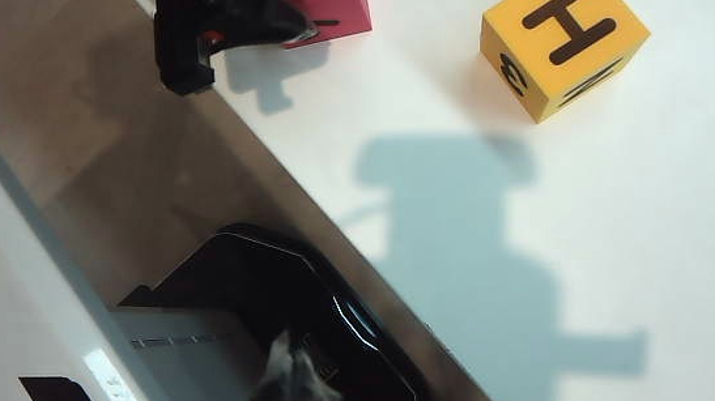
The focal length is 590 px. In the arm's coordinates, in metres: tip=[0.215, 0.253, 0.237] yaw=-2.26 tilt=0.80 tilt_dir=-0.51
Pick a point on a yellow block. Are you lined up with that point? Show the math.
Yellow block: at (564, 33)
Spot straight below the gripper: (411, 316)
Gap right in the picture ≈ 0.071 m
Gap up in the picture ≈ 0.122 m
Picture right, in the arm's axes = (cos(yaw), sin(yaw)) = (cos(-2.26), sin(-2.26)) = (-0.636, -0.772)
Picture up, in the arm's axes = (-sin(yaw), cos(yaw)) = (0.772, -0.636)
Move = gap right · picture right + gap up · picture up = 0.071 · (-0.636, -0.772) + 0.122 · (0.772, -0.636) = (0.049, -0.132) m
Goal = tip + move = (0.215, 0.253) + (0.049, -0.132) = (0.264, 0.121) m
Distance to move = √(0.049² + (-0.132)²) = 0.141 m
Lined up (within 0.02 m)? 0.141 ≥ 0.02, so no
